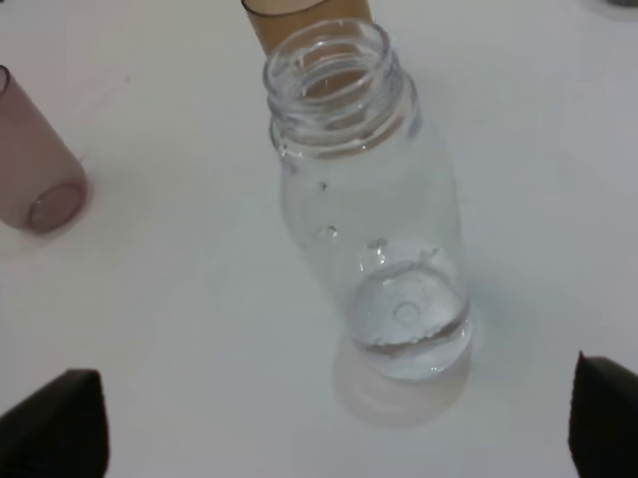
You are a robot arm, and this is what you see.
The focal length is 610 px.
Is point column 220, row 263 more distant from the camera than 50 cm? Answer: no
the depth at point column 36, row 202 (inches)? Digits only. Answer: 14.8
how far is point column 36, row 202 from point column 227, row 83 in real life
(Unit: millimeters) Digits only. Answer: 154
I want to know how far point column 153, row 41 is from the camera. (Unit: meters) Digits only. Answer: 0.493
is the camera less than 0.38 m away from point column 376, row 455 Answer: yes
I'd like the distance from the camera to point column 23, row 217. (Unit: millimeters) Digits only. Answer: 381
